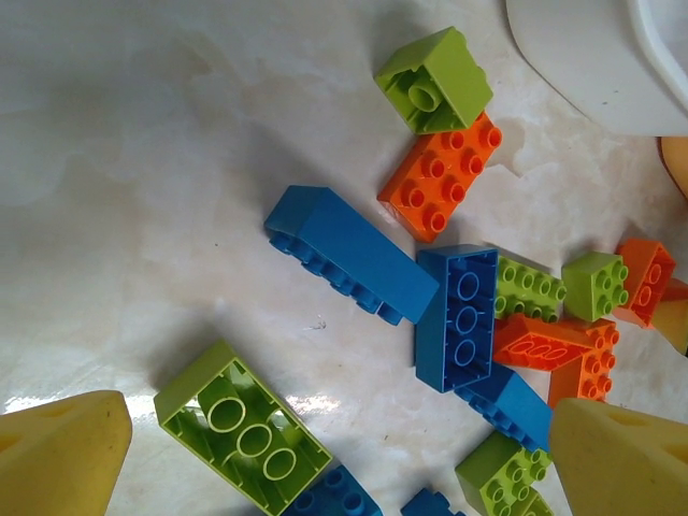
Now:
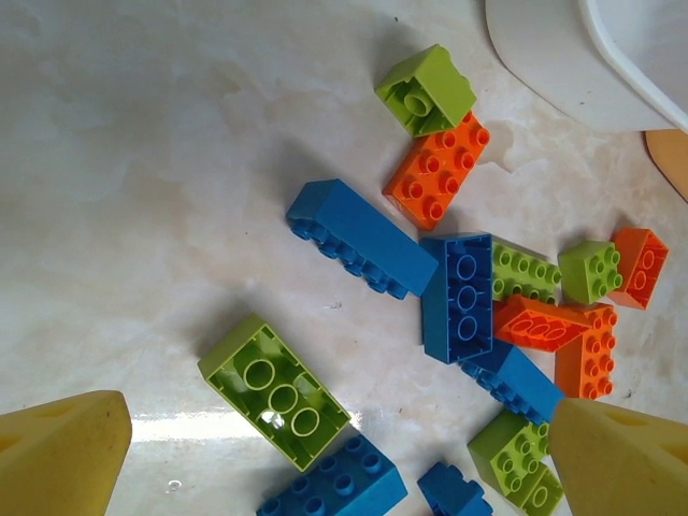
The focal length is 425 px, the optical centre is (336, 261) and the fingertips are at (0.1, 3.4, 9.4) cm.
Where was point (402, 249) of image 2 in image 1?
[399, 271]
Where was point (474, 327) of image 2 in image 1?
[472, 351]
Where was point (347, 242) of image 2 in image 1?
[335, 263]
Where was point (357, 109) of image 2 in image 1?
[352, 99]
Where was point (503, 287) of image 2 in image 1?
[505, 305]
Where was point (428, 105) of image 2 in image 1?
[436, 99]
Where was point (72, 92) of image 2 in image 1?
out of view
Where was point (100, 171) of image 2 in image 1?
[30, 168]
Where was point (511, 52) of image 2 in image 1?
[532, 42]
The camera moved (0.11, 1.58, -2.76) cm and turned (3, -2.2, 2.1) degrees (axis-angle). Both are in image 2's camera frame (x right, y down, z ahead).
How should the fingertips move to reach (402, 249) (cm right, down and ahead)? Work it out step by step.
In image 1: (399, 271)
Lens distortion: small
Without the rotation = (399, 271) rotated by (-3, 2.2, -2.1) degrees = (417, 291)
Disparity in y = 291 - 249 = 42 px
Pixels from centre = 291 - 261 = 30 px
Depth = (focal length · move down - pixels from centre · move ahead) / disparity = (425 · 1.58 - 30 · (-2.76)) / 42 = (671.5 - (-82.8)) / 42 = 754.3 / 42 = 18.0 cm
Right of the camera = (x - centre x) · depth / focal length = (402 - 336) · 18.0 / 425 = 2.8 cm
Down from the camera = (y - centre y) · depth / focal length = (249 - 261) · 18.0 / 425 = -0.5 cm
Offset = (right, down, depth) - fingertips = (2.8, -0.5, 18.0) - (0.1, 3.4, 9.4) = (2.7, -3.9, 8.6) cm
Between the fingers? no
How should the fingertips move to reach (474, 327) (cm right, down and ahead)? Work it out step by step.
In image 1: (472, 351)
Lens distortion: small
Without the rotation = (472, 351) rotated by (-3, 2.2, -2.1) degrees = (496, 370)
Disparity in y = 370 - 327 = 43 px
Pixels from centre = 370 - 261 = 109 px
Depth = (focal length · move down - pixels from centre · move ahead) / disparity = (425 · 1.58 - 109 · (-2.76)) / 43 = (671.5 - (-300.84)) / 43 = 972.34 / 43 = 22.6 cm
Right of the camera = (x - centre x) · depth / focal length = (474 - 336) · 22.6 / 425 = 7.3 cm
Down from the camera = (y - centre y) · depth / focal length = (327 - 261) · 22.6 / 425 = 3.5 cm
Offset = (right, down, depth) - fingertips = (7.3, 3.5, 22.6) - (0.1, 3.4, 9.4) = (7.2, 0.1, 13.2) cm
Between the fingers? no
